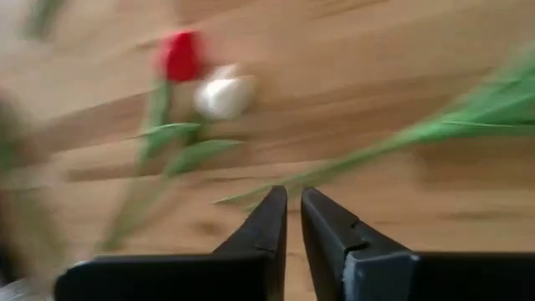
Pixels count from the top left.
Input: What's the distance to the red tulip at (179, 59) from the camera position (inches)?
Output: roughly 9 inches
Input: 0.6 inches: is the red tulip at (179, 59) wider than that?
Output: yes
